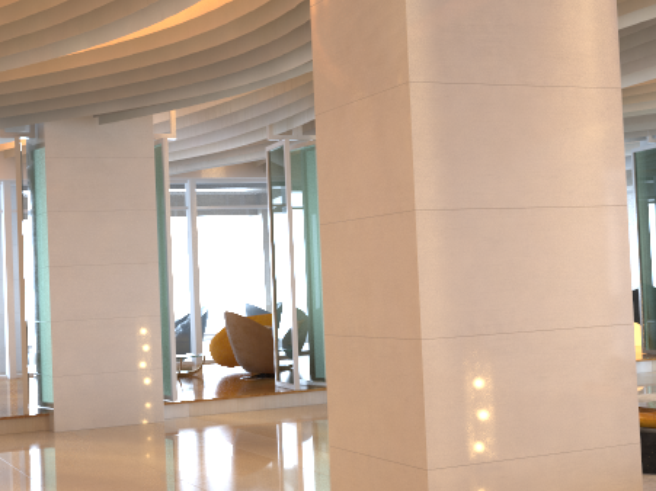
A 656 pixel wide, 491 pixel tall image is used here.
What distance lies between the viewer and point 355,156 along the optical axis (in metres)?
6.87

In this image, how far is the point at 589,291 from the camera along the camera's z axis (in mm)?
6573

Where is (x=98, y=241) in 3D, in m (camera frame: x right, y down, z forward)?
(-2.63, -0.05, 15.33)

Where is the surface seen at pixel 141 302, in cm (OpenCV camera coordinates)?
(-216, 67, 1548)

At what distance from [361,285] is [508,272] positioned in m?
0.85

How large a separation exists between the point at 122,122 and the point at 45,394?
329 centimetres

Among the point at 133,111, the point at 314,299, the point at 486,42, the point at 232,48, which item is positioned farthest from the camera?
the point at 314,299

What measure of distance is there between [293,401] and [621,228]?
1019 centimetres

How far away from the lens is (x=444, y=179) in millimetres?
6286

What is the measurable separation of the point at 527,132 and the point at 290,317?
10.4 m

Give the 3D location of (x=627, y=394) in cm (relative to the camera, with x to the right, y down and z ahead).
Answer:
(156, 78, 663)

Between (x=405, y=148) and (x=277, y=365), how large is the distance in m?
11.3

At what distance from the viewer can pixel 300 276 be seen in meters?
17.3

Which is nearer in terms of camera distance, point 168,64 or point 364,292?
point 364,292

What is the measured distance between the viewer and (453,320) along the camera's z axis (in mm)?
6272

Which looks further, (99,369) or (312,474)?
(99,369)

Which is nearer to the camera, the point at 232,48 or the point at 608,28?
the point at 608,28

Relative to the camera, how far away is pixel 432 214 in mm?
6254

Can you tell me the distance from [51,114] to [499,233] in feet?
31.1

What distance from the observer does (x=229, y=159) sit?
20.7m

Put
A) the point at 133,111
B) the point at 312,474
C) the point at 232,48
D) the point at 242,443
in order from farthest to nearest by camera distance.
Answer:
1. the point at 133,111
2. the point at 242,443
3. the point at 232,48
4. the point at 312,474

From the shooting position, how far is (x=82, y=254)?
15.3 metres

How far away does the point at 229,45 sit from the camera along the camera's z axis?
12.1 meters
